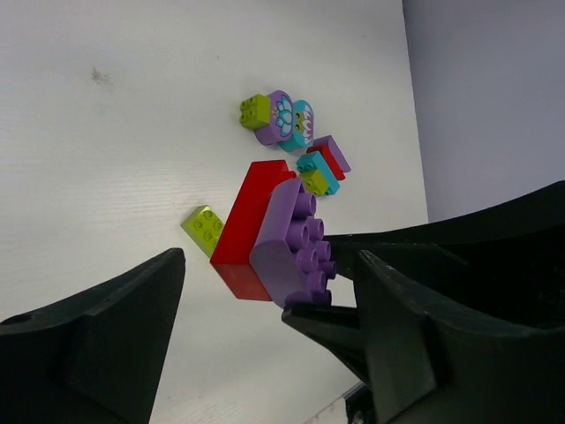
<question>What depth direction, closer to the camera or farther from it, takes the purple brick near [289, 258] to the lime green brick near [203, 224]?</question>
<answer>farther</answer>
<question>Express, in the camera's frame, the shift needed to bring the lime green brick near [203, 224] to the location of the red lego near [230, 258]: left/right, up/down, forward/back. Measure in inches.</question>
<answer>2.3 right, 0.3 down, 8.6 back</answer>
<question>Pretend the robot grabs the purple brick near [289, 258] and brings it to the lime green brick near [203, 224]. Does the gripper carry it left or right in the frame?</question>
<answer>left</answer>
